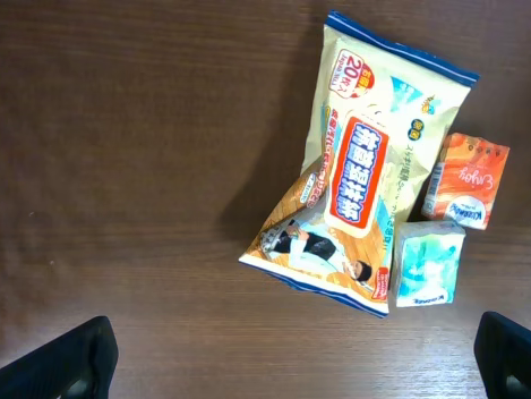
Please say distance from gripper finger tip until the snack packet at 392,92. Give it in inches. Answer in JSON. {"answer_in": 9.9}
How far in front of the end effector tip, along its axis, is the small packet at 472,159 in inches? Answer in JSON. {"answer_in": 9.0}
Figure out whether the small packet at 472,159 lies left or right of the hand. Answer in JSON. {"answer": "right"}
